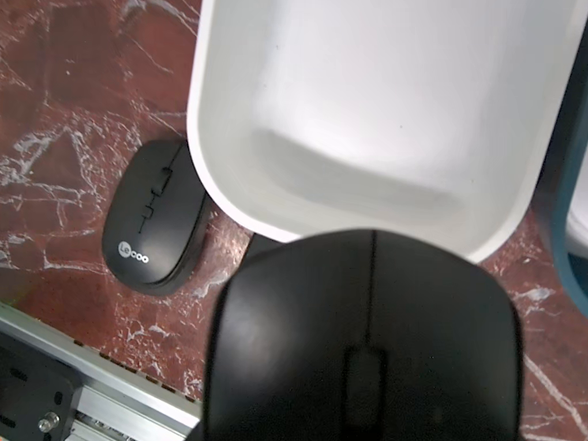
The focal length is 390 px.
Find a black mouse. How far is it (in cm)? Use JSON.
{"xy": [153, 231], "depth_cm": 23.8}
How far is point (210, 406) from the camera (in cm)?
6.8
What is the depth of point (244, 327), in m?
0.067
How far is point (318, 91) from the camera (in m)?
0.240
